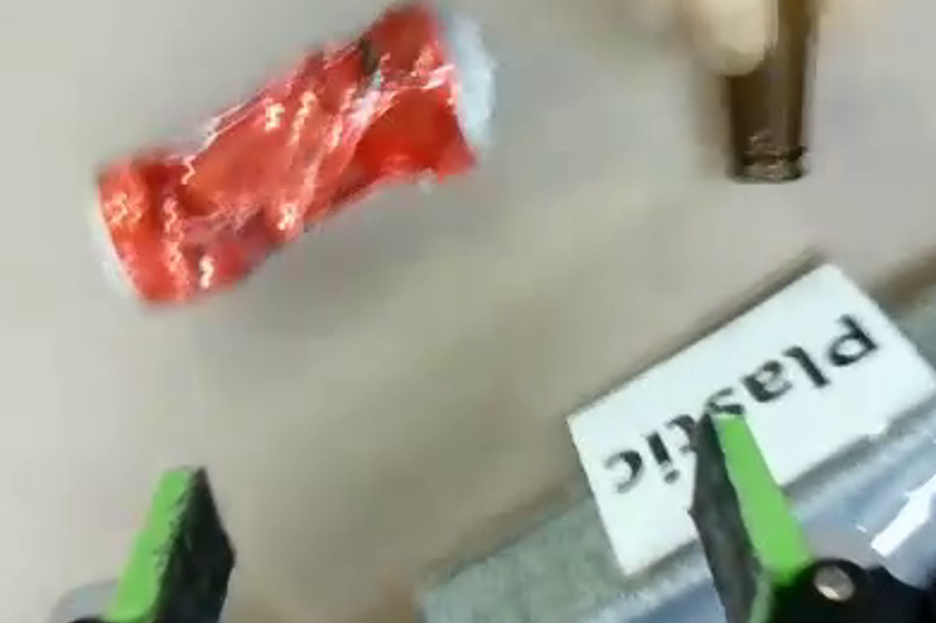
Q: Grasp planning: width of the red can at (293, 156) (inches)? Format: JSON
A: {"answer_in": 1.7}
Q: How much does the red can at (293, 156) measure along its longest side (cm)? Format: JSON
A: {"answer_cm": 13.0}
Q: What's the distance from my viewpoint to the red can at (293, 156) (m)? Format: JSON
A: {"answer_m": 0.256}
